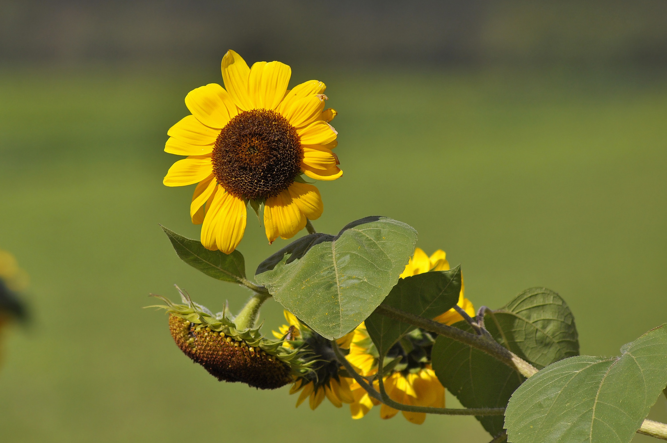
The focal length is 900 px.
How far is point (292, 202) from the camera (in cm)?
53.8
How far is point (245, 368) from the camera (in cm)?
56.0
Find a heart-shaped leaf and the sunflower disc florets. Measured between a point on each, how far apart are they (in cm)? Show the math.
Heart-shaped leaf: at (339, 273), depth ≈ 47.7 cm
Sunflower disc florets: at (231, 348), depth ≈ 55.3 cm
Gap across the image ≈ 8.3 cm
Depth gap = 55.3 - 47.7 = 7.6 cm
Total distance = √(gap across the image² + depth gap²) = √(8.3² + 7.6²) = 11.3 cm
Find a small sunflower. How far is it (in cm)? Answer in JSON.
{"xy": [253, 152], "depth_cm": 54.6}
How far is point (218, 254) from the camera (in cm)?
53.9
